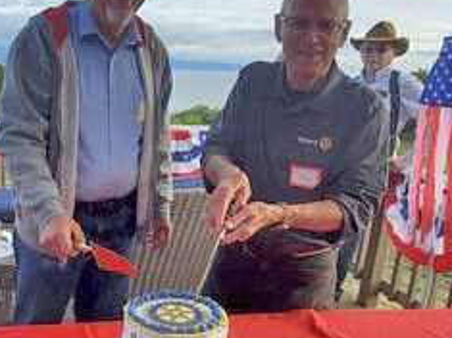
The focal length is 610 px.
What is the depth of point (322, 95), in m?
1.471
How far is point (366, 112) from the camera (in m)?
1.458
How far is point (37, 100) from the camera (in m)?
1.446
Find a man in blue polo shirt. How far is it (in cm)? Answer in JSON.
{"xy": [87, 133], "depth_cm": 153.5}
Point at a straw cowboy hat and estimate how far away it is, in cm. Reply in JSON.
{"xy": [383, 39], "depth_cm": 300.1}
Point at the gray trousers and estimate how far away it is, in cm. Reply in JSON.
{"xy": [272, 281], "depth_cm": 150.3}
